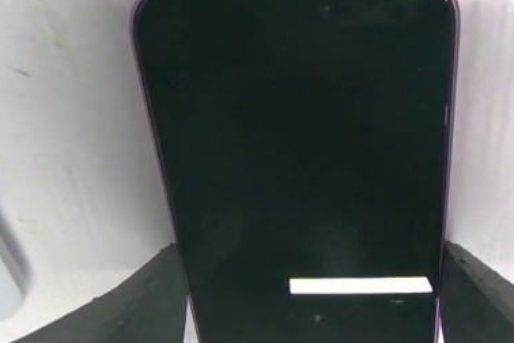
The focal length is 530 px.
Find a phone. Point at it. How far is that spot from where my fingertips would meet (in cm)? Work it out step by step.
Where the fingertips would meet: pixel (316, 256), depth ≈ 14.9 cm
Phone: pixel (299, 83), depth ≈ 11.3 cm
Forward = object depth - fingertip depth = 11.3 - 14.9 = -3.6 cm
Right of the fingertips ≈ -0.3 cm
Down from the fingertips ≈ -4.1 cm
Distance = √(forward² + right² + down²) = √((-3.6)² + (-0.3)² + (-4.1)²) = 5.5 cm
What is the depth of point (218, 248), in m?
0.134
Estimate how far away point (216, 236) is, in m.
0.132
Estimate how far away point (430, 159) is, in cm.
12.2
